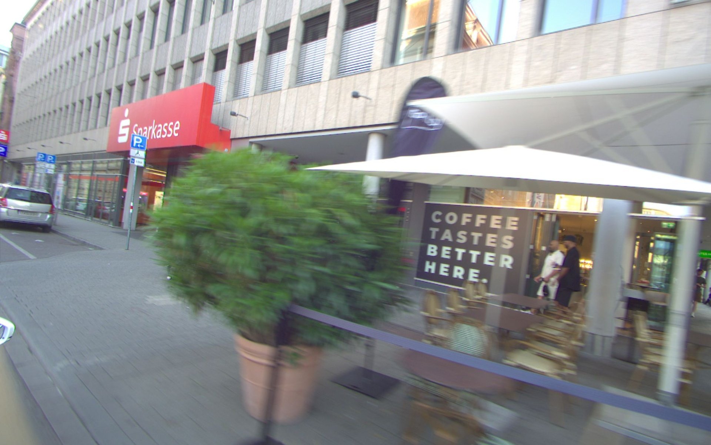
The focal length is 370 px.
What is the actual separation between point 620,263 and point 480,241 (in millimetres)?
4506

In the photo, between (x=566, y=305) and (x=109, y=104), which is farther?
(x=109, y=104)

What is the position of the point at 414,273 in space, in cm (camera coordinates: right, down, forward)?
(42, 28, 265)

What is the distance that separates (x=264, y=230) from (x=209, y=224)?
0.32 meters

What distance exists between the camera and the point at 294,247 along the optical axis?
2.26 metres

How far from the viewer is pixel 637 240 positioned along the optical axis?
35.0 ft

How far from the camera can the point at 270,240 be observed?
7.48ft

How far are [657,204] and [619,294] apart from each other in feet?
23.2

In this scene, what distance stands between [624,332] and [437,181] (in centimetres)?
605

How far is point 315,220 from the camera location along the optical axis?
235cm

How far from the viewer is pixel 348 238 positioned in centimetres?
242

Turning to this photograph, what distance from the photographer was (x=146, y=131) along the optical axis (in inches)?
562

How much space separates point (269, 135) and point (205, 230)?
974 centimetres

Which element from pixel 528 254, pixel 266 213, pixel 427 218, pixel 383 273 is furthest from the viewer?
pixel 427 218

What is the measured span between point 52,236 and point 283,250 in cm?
1602

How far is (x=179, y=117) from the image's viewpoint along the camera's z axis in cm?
1261

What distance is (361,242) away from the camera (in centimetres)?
247

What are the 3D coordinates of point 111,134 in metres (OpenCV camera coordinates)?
(-11.20, -4.30, 16.67)

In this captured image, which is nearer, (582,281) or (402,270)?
(402,270)

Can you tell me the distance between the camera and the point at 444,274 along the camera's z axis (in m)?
10.9

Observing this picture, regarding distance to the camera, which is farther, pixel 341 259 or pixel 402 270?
pixel 402 270

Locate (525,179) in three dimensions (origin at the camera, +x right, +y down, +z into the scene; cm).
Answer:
(90, -27, 195)

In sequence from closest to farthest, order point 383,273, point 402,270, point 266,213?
point 266,213
point 383,273
point 402,270
